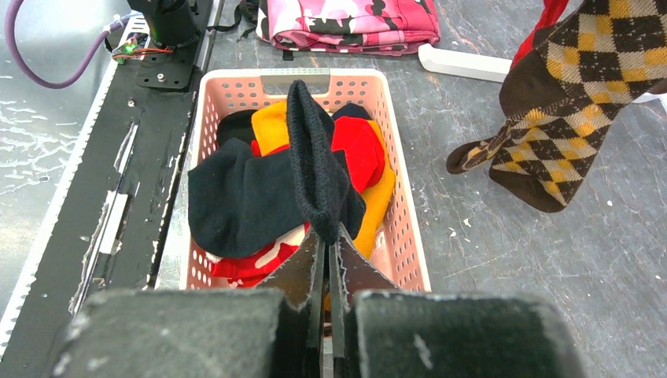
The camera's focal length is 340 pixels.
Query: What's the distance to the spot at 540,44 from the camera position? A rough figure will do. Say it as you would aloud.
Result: Ten inches
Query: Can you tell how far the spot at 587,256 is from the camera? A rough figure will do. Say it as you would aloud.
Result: Sixteen inches
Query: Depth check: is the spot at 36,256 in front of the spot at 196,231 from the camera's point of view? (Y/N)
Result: N
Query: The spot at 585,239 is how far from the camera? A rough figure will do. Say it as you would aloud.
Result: Sixteen inches
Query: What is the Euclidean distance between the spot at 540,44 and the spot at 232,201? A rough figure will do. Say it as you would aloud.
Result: Twelve inches
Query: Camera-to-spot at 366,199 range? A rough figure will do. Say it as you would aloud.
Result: Fourteen inches
